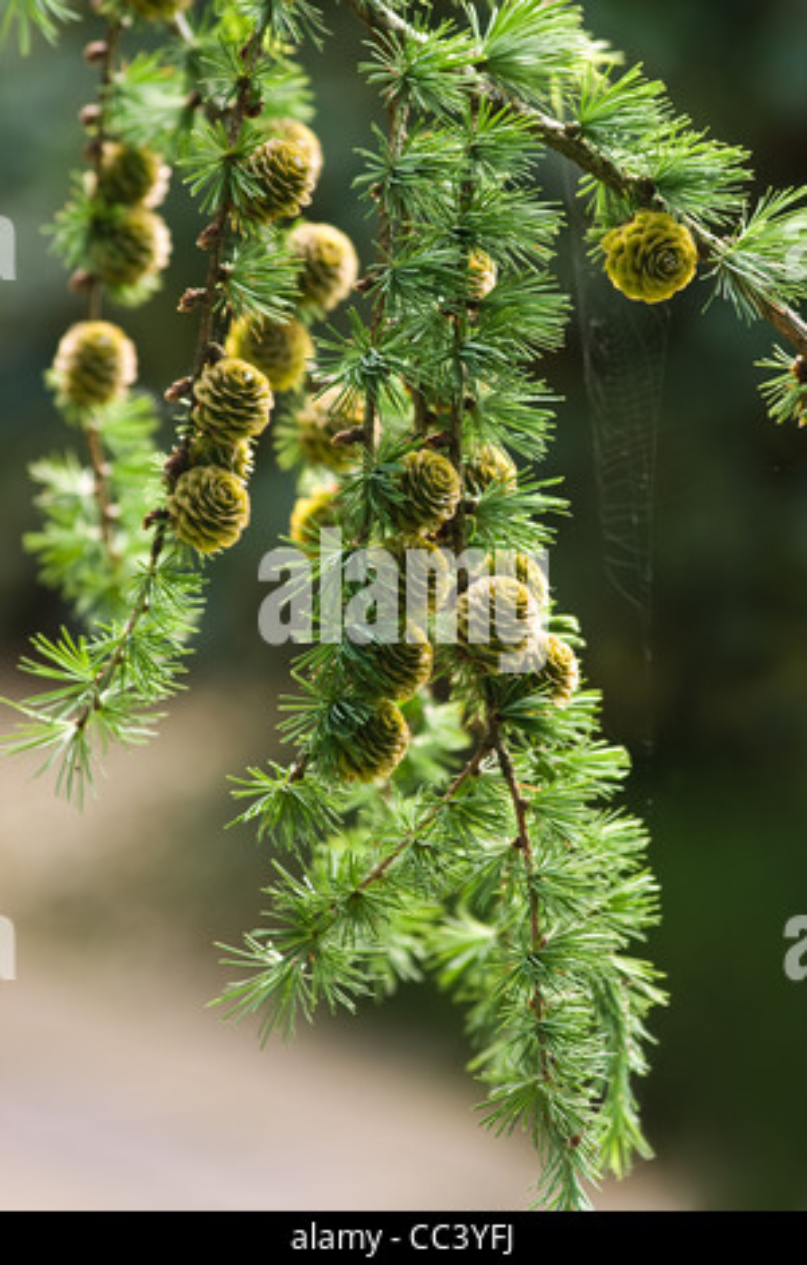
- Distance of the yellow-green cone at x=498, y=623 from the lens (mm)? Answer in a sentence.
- The estimated depth of the yellow-green cone at x=498, y=623 from the camera is 580 mm.
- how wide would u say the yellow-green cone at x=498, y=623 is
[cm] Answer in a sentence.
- The breadth of the yellow-green cone at x=498, y=623 is about 2.3 cm.
